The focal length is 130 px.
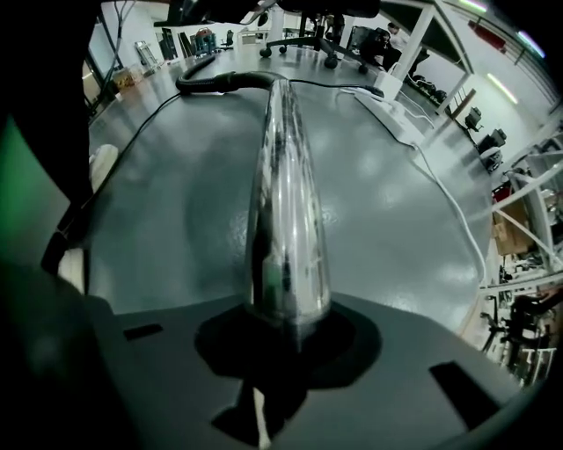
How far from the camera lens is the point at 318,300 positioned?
0.340 ft

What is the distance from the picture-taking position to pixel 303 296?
0.103m

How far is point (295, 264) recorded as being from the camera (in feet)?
0.344

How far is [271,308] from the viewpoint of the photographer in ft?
0.340

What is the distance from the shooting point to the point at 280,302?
0.103 metres

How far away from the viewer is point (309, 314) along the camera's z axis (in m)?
0.103

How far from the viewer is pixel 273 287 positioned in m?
0.104
